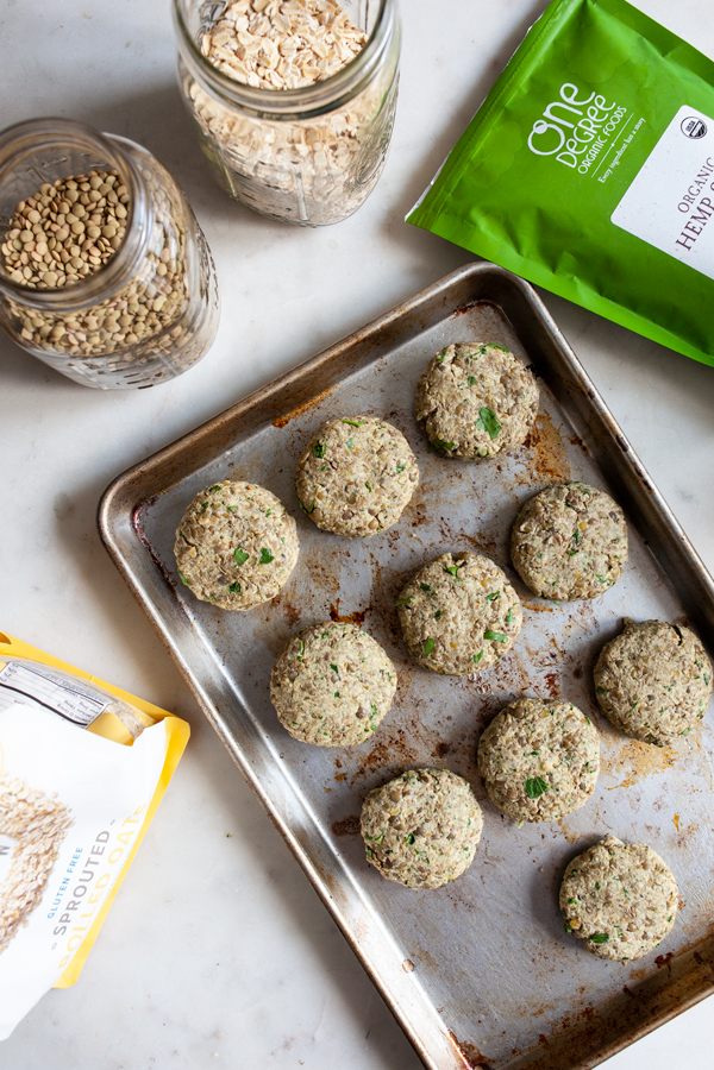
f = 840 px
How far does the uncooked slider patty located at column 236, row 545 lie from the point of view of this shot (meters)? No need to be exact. Approx. 0.44 m.
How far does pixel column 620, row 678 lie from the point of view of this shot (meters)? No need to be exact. Approx. 0.45 m.
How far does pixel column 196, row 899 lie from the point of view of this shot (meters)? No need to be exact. Approx. 0.48 m.
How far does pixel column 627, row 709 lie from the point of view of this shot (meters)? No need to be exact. Approx. 0.45 m.
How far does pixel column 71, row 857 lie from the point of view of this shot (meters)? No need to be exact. Approx. 0.42 m.
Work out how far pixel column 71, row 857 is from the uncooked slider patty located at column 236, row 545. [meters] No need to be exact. Approx. 0.18 m.
